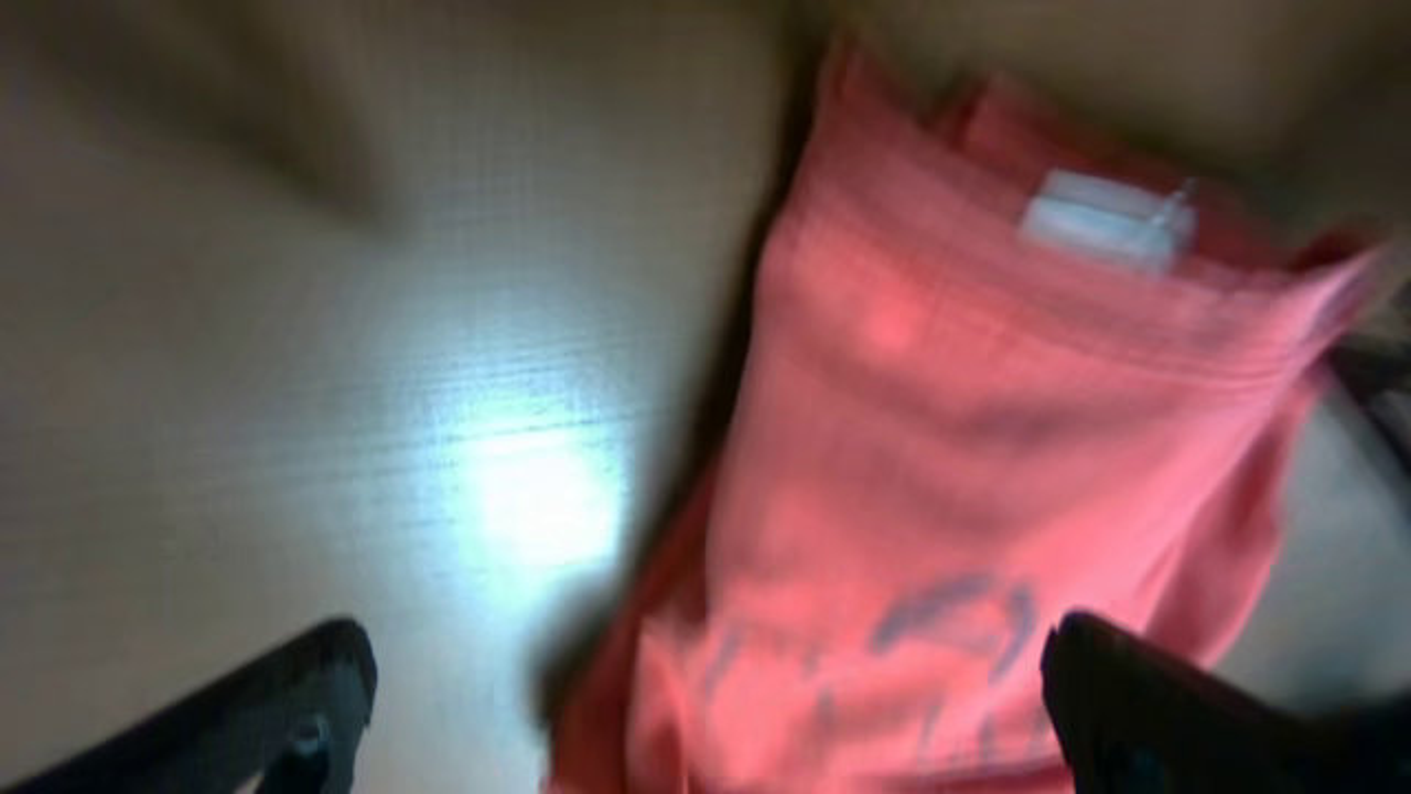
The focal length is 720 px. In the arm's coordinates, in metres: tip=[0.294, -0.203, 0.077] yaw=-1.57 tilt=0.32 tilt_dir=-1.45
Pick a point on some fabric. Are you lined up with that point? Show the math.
Fabric: at (1021, 409)
Spot straight below the gripper: (596, 396)
Gap right in the image ≈ 0.110 m
Gap up in the image ≈ -0.009 m
Image right, in the arm's axes = (cos(yaw), sin(yaw)) = (cos(-1.57), sin(-1.57)) = (0.001, -1.000)
Image up, in the arm's axes = (-sin(yaw), cos(yaw)) = (1.000, 0.001)
Move = gap right × image right + gap up × image up = 0.110 × (0.001, -1.000) + (-0.009) × (1.000, 0.001) = (-0.009, -0.110) m
Goal = tip + move = (0.294, -0.203) + (-0.009, -0.110) = (0.285, -0.313) m
Length of the move = √((-0.009)² + (-0.110)²) = 0.110 m
Lined up (within 0.02 m)? 0.110 ≥ 0.02, so no
